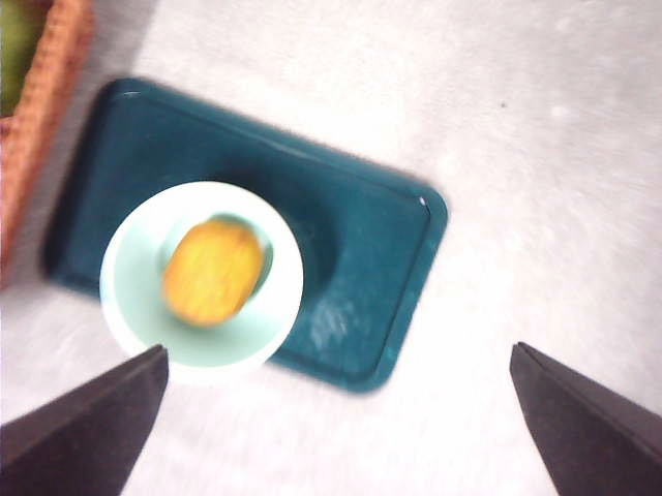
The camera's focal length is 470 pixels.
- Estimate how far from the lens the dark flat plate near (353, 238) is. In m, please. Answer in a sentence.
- The dark flat plate near (353, 238) sits 0.338 m from the camera.
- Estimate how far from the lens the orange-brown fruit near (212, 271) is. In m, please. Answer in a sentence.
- The orange-brown fruit near (212, 271) sits 0.294 m from the camera.
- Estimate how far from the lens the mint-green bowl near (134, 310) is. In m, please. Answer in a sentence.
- The mint-green bowl near (134, 310) sits 0.298 m from the camera.
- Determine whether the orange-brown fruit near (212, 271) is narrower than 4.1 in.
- yes
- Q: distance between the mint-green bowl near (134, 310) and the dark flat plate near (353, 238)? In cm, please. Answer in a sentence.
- The direct distance between the mint-green bowl near (134, 310) and the dark flat plate near (353, 238) works out to 15.3 cm.
